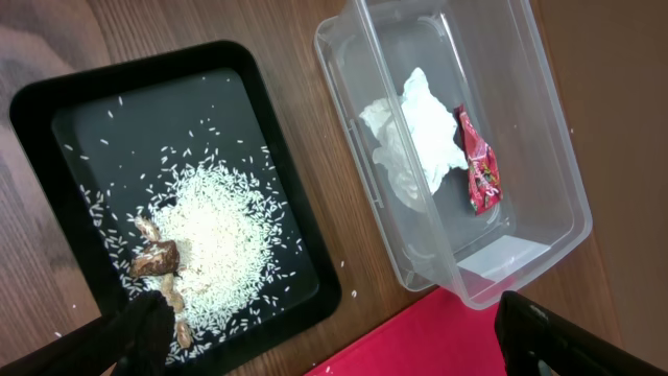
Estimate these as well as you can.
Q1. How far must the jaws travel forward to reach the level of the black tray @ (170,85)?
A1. 25.4 centimetres.

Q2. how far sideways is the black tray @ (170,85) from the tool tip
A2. 15.3 centimetres left.

